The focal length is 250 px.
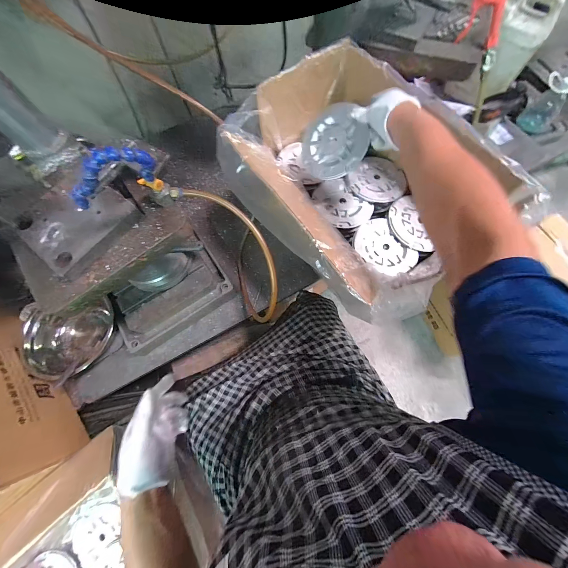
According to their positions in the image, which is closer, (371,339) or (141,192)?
(141,192)

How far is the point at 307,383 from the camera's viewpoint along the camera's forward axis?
20.65 inches

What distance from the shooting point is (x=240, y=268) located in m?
0.721

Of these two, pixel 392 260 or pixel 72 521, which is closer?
pixel 392 260

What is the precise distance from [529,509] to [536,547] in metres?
0.015

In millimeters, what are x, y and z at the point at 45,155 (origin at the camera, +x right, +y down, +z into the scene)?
(-459, -247, 474)

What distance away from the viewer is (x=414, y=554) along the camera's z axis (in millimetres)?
73

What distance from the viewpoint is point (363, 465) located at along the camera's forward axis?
0.225m

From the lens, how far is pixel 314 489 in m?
0.224

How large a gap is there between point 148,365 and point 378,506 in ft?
2.065

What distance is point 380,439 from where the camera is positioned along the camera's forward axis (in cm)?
23.4

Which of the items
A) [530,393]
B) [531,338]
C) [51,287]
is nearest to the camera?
[530,393]

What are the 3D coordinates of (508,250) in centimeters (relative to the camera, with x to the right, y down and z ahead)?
(22.8, -3.4, 25.0)

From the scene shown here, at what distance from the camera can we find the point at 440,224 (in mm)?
302

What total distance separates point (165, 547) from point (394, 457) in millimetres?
336

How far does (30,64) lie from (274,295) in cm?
94.5

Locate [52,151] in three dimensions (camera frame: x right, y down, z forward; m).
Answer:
(-0.446, -0.254, 0.474)

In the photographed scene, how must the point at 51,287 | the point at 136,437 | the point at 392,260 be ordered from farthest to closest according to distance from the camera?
the point at 392,260 > the point at 51,287 > the point at 136,437

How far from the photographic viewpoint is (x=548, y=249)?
38.02 inches

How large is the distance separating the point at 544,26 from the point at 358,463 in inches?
45.05

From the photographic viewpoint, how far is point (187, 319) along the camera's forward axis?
0.645 metres

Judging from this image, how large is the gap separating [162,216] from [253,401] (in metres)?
0.408

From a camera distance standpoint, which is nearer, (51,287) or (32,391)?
(51,287)
